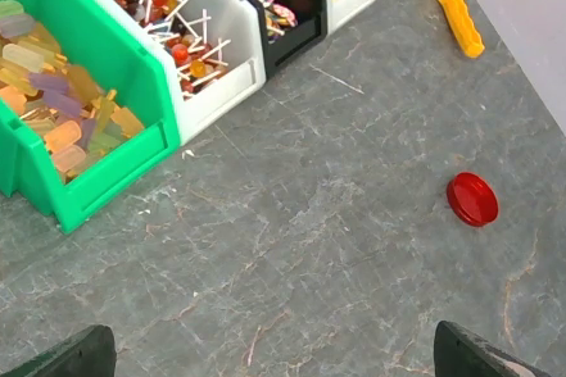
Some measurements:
The white bin at (x=214, y=1) is how far from the camera in cm? 47.0
the red lid at (x=471, y=198), width
[cm] 6.3
